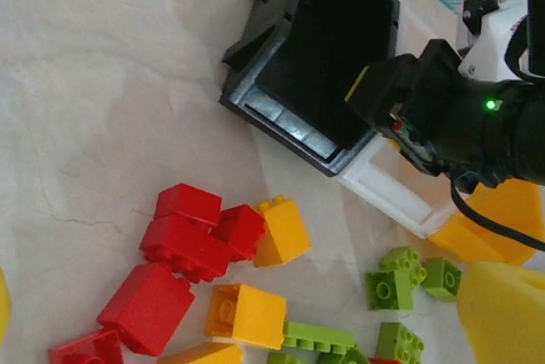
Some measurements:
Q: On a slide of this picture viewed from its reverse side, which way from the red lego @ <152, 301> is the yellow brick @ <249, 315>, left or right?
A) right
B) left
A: B) left
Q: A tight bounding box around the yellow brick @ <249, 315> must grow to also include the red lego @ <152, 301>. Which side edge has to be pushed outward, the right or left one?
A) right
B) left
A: B) left
